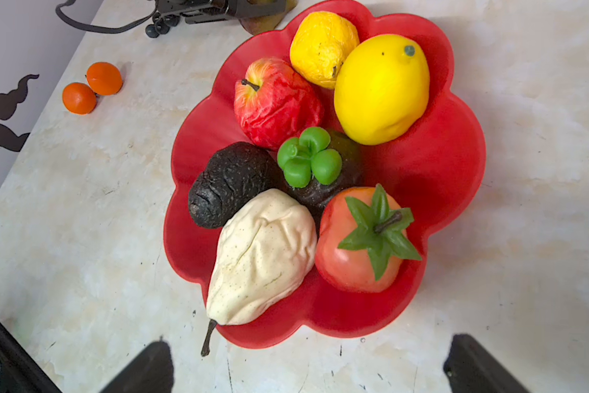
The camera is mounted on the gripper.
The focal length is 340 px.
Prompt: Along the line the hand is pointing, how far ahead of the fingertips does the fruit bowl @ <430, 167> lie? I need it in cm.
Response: 14.9cm.

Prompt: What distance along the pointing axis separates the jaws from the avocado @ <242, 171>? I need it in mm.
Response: 168mm.

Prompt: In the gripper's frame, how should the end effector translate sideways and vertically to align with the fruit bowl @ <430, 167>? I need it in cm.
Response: 8.1cm right, 2.0cm down.

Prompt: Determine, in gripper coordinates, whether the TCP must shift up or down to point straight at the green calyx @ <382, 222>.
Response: Down.

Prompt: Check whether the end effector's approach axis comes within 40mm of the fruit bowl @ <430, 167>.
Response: No.

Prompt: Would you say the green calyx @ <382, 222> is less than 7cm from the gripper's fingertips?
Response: No.

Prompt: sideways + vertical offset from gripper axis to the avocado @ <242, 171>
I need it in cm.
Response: 5.3cm left, 3.4cm down.

